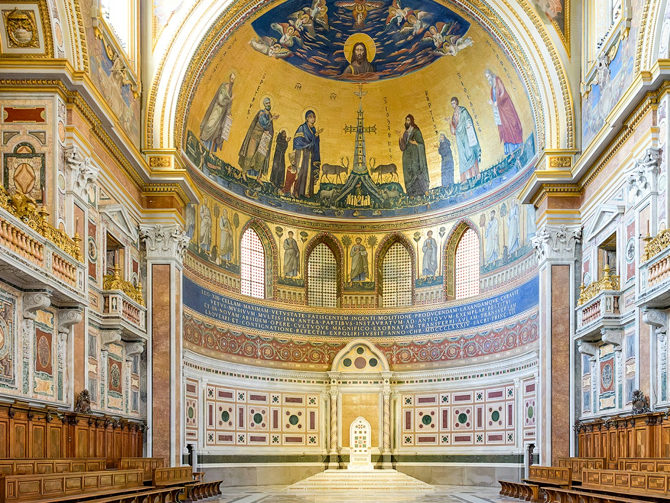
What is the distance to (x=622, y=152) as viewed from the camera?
23918 mm

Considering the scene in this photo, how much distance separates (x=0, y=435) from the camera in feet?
58.4

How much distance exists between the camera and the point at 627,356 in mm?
23093

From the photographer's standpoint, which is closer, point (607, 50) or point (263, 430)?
point (607, 50)

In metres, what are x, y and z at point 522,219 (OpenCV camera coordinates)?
(6.95, -1.18, 32.81)

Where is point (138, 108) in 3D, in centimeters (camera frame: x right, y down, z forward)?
(-627, -458, 2869)

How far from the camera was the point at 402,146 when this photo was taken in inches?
1512

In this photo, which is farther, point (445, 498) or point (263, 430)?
point (263, 430)

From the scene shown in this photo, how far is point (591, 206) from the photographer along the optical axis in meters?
27.4

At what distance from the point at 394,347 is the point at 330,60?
482 inches

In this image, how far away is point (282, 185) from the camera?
37.7 metres

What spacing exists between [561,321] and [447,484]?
386 inches

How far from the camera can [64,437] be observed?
2082 cm

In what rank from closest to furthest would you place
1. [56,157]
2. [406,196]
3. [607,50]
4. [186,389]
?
[56,157] → [607,50] → [186,389] → [406,196]

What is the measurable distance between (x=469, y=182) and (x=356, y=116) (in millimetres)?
5878

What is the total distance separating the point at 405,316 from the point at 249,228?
7.65 metres

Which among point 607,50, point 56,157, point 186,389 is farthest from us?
point 186,389

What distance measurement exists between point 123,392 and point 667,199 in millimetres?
15752

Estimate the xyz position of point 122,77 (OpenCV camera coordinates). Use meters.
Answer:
(-6.27, -5.14, 26.51)

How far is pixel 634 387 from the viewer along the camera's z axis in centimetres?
2236

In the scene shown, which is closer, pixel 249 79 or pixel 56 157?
pixel 56 157

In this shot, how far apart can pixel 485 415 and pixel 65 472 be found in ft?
64.5

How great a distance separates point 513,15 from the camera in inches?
1165
